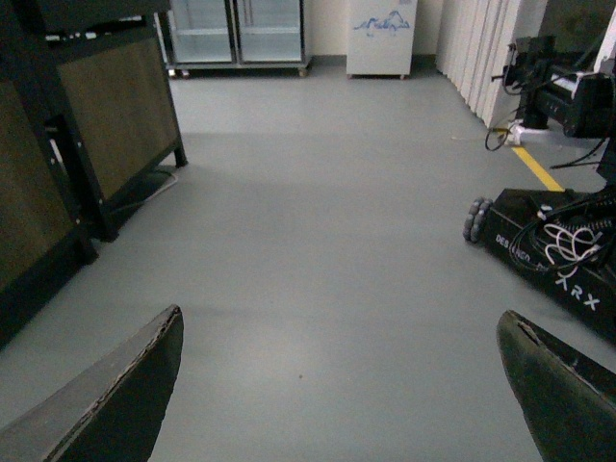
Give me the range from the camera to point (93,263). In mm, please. 1126 mm from the camera.
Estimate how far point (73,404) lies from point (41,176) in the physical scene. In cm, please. roughly 117.3 cm
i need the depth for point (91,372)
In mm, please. Maybe 73 mm.
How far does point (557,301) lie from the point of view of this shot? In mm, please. Estimated at 870 mm.
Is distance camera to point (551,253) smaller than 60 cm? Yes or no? no
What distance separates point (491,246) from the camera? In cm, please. About 101.3 cm from the camera.
